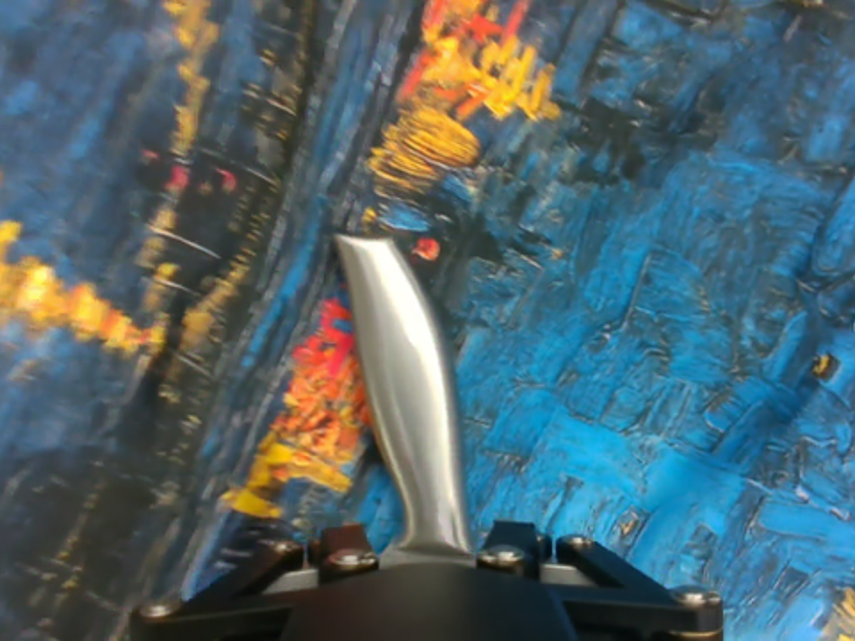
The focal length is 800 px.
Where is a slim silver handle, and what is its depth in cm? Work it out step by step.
Location: (405, 362)
Endpoints: (371, 403), (453, 391)
Size in pixels = √((453 - 371)² + (403 - 391)²) = 83 px
Real size ≈ 2.7 cm
Depth = focal length × real size / size in pixels = 800 × 2.7 / 83 = 26.0 cm
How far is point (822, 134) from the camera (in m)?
0.289
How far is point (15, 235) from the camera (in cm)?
28.8
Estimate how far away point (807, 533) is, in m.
0.297
